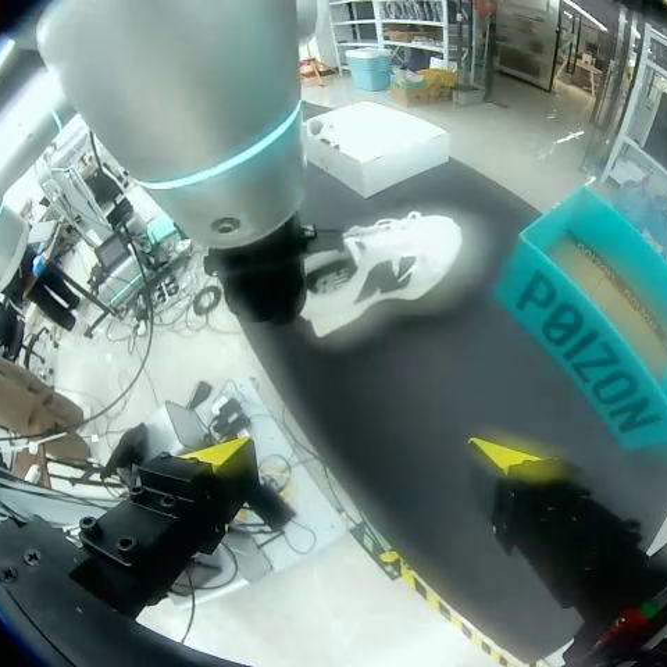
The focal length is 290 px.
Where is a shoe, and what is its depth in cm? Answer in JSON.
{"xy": [393, 257], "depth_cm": 37.9}
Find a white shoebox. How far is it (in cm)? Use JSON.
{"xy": [368, 145], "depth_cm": 59.6}
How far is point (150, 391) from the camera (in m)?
1.34
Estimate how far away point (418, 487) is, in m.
0.38
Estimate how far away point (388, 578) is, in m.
0.87
